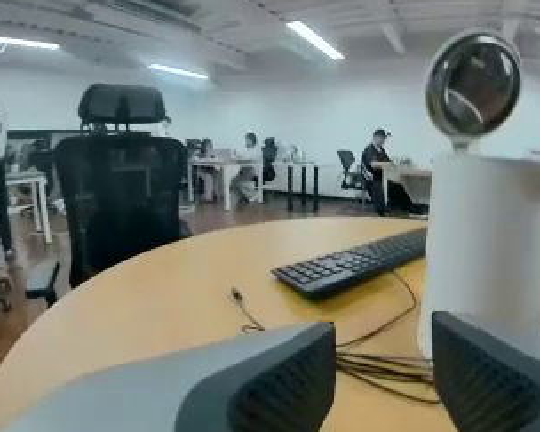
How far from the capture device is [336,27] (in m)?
3.154

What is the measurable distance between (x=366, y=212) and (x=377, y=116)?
157.5cm

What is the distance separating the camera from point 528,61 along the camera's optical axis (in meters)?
2.170

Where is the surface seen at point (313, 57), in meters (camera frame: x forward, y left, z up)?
(4.065, -0.569, 2.632)

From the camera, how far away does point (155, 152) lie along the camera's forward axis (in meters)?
1.127

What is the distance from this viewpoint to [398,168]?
9.783 ft

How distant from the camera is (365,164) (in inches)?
133.38

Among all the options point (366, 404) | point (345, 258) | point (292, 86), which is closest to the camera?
point (366, 404)

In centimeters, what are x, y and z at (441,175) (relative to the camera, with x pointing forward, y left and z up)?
(18.5, -13.7, 3.3)

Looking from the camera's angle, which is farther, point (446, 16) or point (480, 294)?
point (446, 16)

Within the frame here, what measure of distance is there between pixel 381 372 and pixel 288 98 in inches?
190.66

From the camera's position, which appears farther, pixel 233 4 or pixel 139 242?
pixel 233 4

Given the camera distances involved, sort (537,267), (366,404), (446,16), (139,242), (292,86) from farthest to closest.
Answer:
(292,86), (446,16), (139,242), (366,404), (537,267)

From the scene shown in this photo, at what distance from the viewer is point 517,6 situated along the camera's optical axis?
1383mm

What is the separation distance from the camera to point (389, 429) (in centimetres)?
17.6

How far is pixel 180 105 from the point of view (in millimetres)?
5289

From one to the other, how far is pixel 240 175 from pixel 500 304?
180.99 inches

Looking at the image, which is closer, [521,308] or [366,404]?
[521,308]

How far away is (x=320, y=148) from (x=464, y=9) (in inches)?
118.78

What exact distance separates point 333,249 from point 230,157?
13.005 feet

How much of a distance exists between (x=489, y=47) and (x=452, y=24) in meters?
3.990

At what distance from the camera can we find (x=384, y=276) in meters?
0.440

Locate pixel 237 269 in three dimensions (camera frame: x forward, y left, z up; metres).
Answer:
(0.531, 0.063, -0.099)
